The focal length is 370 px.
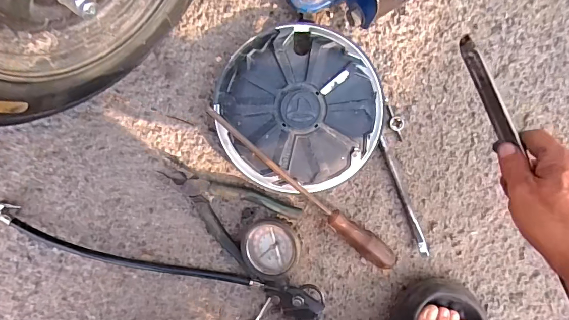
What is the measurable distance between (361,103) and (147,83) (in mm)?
273

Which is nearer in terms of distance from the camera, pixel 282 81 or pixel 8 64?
pixel 8 64

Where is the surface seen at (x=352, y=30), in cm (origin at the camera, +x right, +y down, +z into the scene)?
(8.9, -16.8, 47.9)

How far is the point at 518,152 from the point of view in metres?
0.35

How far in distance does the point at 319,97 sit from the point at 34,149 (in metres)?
0.37

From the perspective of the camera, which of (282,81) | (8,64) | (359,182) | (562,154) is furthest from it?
(359,182)

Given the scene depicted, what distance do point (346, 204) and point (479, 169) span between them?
7.09 inches

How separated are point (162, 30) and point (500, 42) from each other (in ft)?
1.38

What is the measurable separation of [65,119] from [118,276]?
21.3 cm

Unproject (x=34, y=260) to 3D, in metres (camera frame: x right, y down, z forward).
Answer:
(-0.324, 0.130, 0.477)

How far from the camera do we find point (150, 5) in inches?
14.58

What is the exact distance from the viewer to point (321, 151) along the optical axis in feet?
1.45

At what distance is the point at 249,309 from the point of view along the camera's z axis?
19.01 inches

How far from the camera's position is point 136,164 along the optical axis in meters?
0.48

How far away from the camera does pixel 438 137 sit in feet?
1.59

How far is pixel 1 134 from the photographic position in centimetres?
46.9

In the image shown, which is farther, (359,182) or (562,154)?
(359,182)

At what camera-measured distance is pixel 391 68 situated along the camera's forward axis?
18.92 inches

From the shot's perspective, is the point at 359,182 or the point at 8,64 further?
the point at 359,182

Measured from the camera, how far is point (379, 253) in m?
0.45

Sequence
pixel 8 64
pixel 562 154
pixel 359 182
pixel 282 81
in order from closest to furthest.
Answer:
pixel 8 64
pixel 562 154
pixel 282 81
pixel 359 182

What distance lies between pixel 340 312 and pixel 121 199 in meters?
0.32

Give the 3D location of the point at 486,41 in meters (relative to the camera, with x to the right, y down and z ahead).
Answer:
(0.263, -0.155, 0.480)
